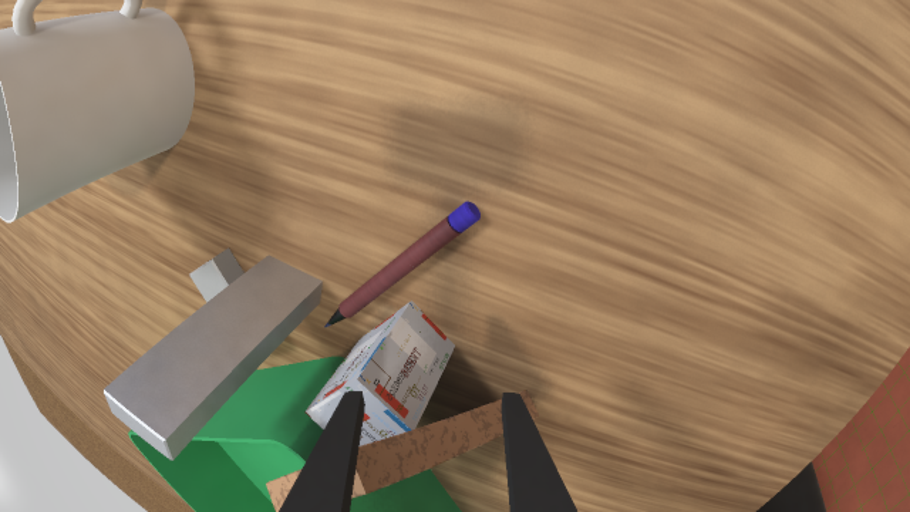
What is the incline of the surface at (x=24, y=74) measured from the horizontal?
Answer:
Approx. 90 deg.
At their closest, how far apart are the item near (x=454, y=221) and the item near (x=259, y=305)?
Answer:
Approx. 0.010 m.
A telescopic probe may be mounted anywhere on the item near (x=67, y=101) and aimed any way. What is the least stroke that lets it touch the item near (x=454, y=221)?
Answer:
Approx. 0.130 m.
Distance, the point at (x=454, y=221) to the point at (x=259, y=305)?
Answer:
Approx. 0.100 m.
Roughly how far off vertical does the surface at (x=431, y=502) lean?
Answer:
Approx. 0 deg.
